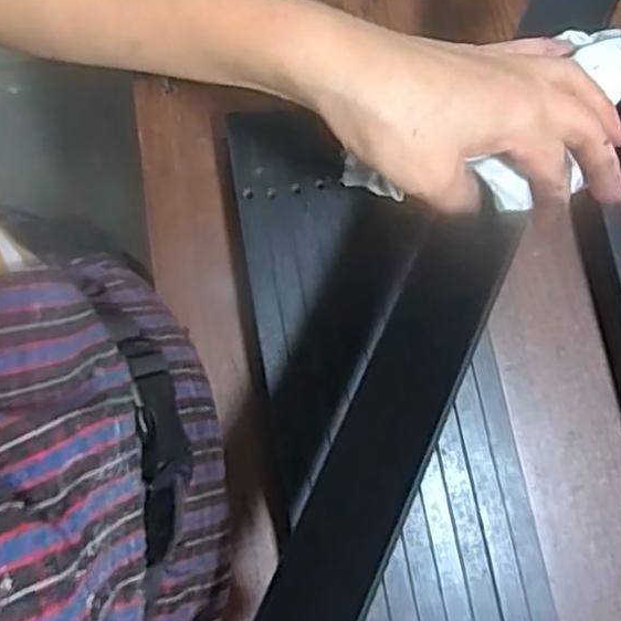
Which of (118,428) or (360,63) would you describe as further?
(360,63)

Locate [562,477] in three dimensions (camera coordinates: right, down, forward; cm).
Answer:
(16.3, 10.3, 50.1)

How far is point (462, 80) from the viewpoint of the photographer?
0.282 meters

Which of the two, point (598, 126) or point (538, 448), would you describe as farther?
point (538, 448)

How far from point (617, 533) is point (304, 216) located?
0.283 meters

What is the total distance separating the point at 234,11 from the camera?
0.276 metres

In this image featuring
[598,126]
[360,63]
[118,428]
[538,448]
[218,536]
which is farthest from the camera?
[538,448]

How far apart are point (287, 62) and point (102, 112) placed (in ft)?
4.112

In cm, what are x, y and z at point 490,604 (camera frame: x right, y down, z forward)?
(10.1, 16.0, 44.8)

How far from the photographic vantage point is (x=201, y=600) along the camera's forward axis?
38.7 centimetres

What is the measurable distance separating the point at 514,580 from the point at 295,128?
0.969 ft

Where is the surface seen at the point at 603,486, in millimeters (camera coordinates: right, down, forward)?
(188, 108, 499)

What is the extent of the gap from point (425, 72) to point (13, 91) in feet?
4.381

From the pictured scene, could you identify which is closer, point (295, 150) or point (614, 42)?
point (614, 42)

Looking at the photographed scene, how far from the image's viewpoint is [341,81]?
28.1cm

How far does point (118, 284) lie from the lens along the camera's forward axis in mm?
408

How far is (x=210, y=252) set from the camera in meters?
0.485

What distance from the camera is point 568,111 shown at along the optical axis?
31.7 centimetres

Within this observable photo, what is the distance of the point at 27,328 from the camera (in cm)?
23.1

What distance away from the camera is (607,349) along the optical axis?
0.495 metres

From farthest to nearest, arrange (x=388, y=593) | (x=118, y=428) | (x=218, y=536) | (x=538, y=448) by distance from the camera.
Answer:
1. (x=538, y=448)
2. (x=388, y=593)
3. (x=218, y=536)
4. (x=118, y=428)

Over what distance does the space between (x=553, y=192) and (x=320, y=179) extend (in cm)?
17.3
